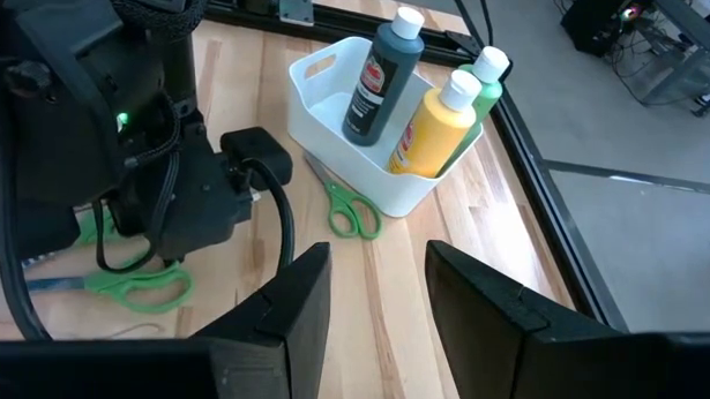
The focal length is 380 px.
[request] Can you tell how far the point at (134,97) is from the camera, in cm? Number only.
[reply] 15.6
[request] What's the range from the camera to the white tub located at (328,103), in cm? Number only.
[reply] 48.6
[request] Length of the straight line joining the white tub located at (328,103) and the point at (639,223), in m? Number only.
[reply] 2.220
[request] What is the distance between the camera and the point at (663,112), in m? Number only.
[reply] 2.930
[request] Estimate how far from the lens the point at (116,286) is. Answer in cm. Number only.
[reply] 29.3
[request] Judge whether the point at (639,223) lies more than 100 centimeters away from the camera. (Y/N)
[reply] Y
